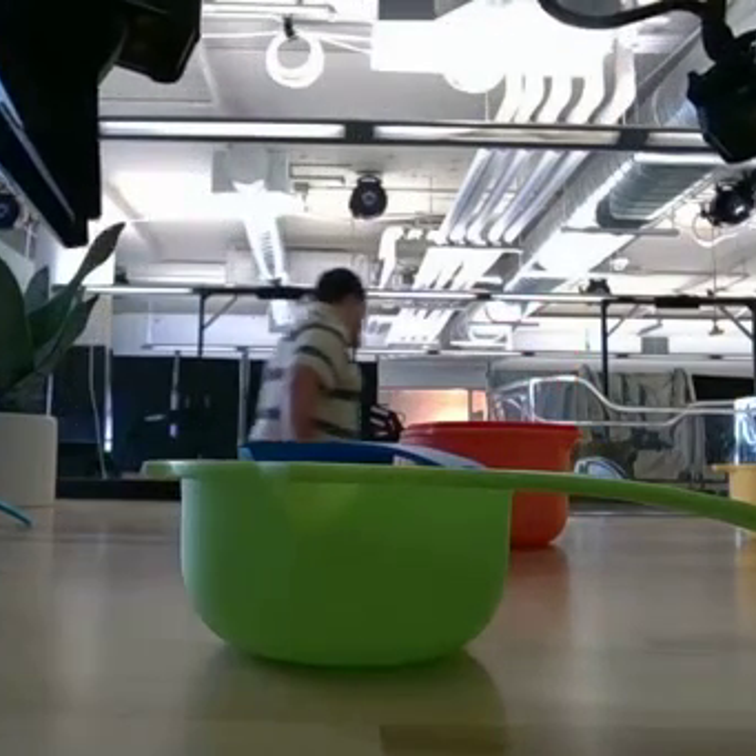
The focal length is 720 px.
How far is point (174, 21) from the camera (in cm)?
33.5
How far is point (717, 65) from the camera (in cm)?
34.2
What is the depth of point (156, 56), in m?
0.358
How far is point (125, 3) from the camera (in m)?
0.325
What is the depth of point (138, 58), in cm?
36.0
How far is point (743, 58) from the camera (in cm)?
33.4
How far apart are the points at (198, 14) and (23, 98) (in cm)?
9.9
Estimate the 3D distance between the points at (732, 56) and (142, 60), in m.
0.282
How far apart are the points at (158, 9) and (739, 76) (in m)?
0.270
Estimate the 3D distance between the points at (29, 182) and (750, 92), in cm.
34.0
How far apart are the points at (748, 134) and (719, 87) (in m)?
0.042
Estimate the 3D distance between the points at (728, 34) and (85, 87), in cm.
29.4
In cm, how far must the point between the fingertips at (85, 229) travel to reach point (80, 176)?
2.5
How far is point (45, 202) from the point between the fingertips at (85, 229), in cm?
2.5
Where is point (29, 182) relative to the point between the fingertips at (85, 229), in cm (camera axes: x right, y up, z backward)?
-2.7, 2.2, -0.8
